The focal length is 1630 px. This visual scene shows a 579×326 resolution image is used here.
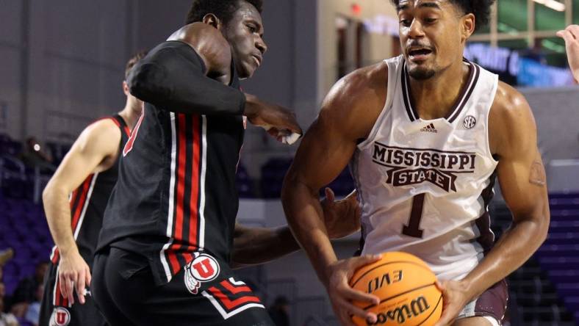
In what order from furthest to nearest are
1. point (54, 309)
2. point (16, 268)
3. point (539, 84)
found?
point (539, 84)
point (16, 268)
point (54, 309)

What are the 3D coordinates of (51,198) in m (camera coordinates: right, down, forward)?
(-1.18, 0.18, 8.04)

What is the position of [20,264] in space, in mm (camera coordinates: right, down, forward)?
(-3454, 1309, 20900)

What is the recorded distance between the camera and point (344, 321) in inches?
226

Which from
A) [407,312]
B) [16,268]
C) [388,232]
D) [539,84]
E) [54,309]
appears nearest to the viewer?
[407,312]

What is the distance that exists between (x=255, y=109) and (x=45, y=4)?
2354cm

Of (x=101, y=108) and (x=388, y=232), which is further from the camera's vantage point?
(x=101, y=108)

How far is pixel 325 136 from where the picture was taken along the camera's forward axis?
636 cm

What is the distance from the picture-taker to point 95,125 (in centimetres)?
855

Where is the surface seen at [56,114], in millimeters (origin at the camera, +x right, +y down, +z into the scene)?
(-4121, -853, 28797)

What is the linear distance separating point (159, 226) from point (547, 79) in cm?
2475

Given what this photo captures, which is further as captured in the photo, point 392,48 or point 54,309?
point 392,48

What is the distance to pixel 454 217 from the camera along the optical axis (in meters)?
6.45

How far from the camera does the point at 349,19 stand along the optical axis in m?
32.0

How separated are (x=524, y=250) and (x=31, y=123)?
22.6 meters

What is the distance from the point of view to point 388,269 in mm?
5587

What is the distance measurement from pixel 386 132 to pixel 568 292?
16993mm

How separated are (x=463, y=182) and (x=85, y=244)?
286cm

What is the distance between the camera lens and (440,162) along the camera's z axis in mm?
6241

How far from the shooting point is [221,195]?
5.94 metres

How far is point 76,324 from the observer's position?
8357 millimetres

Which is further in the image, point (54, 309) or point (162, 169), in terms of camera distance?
point (54, 309)

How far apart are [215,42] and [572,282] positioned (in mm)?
17897
